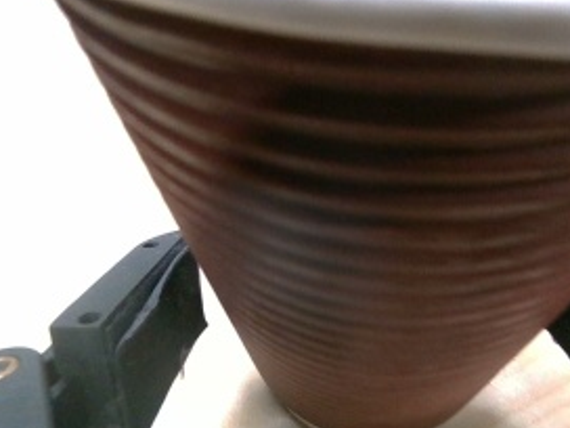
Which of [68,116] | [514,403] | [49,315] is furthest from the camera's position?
[68,116]

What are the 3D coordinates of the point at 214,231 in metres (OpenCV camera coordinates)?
(-0.008, 0.002, 0.051)

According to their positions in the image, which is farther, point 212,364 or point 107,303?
point 212,364

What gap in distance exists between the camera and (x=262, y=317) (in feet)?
0.203

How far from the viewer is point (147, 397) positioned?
3.03 inches

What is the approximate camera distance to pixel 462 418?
4.44 inches

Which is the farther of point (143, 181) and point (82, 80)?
point (82, 80)

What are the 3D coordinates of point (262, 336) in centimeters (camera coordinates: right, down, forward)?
(-0.3, 1.8, 6.8)

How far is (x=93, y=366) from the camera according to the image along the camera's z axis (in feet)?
0.219

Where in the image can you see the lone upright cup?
[409,233]

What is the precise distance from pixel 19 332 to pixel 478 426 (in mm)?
131

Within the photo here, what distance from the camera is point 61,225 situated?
6.65 inches

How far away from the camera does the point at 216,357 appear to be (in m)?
0.130

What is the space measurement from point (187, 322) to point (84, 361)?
0.024 meters

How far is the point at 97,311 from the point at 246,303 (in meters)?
0.023

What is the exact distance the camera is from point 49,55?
0.260 metres

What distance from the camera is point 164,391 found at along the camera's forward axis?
83 millimetres

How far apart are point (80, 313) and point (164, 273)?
0.053ft
